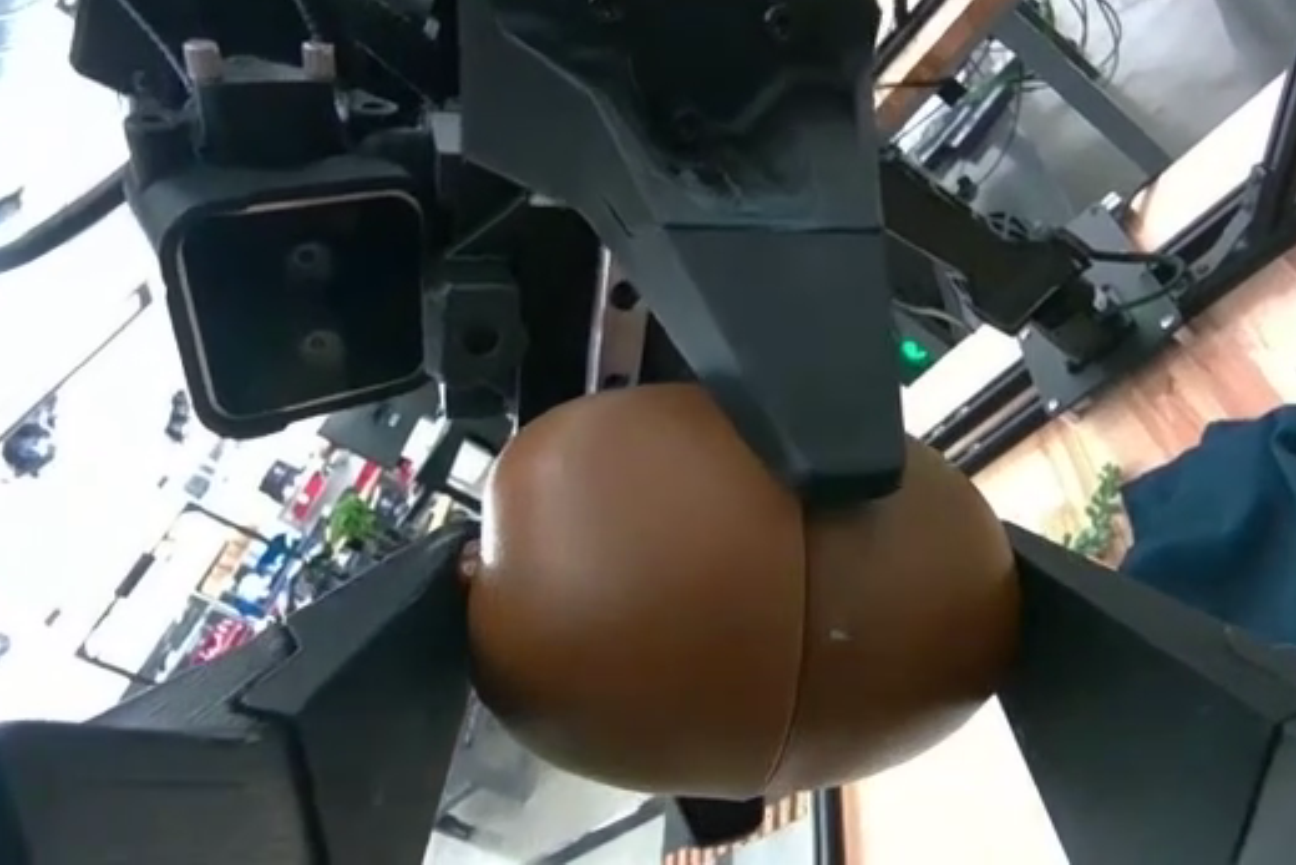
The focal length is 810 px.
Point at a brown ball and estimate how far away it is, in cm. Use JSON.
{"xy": [741, 644], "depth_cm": 7.9}
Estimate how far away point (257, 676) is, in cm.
6.3
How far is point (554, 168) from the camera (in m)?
0.112
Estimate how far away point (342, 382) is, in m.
0.156
